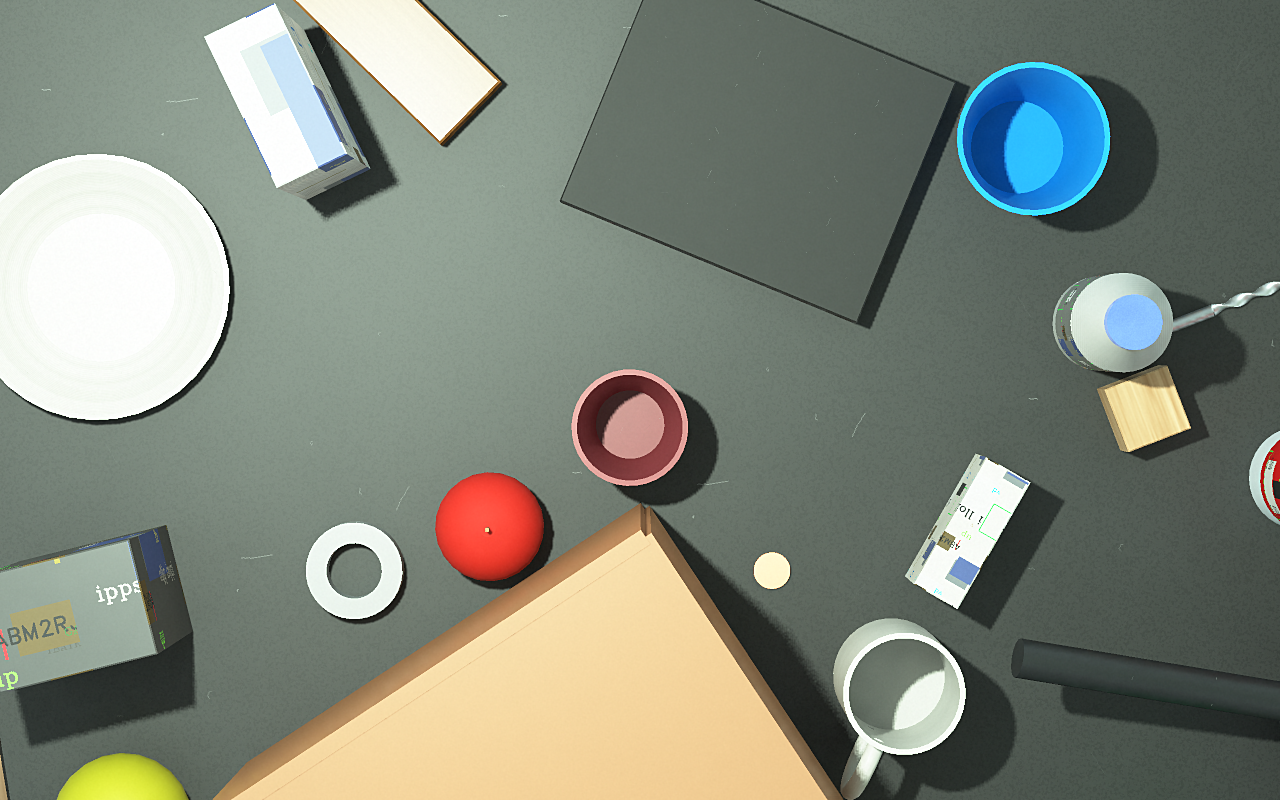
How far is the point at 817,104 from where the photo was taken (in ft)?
7.141

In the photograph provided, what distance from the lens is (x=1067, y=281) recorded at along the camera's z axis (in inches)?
87.08

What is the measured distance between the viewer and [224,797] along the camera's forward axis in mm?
1972

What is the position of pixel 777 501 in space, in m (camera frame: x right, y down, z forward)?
(0.080, 0.059, 2.214)

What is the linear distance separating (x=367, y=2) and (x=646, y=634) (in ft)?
1.551

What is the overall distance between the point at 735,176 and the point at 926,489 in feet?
0.705

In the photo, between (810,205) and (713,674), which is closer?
(713,674)

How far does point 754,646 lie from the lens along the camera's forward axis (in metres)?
2.215

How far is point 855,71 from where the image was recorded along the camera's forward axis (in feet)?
7.140

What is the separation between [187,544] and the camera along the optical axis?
2214 mm

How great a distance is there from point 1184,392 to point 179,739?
618 millimetres

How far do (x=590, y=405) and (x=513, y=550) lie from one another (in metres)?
0.093

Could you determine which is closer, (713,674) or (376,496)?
(713,674)

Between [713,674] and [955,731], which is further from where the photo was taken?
[955,731]

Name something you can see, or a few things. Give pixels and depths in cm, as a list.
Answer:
- box [759, 146]: 217.7 cm
- bottle [1113, 322]: 205.7 cm

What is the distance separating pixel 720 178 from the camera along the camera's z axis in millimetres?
2177

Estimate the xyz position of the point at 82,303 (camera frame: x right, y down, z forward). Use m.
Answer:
(-0.323, -0.056, 2.208)

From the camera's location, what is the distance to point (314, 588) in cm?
219.6
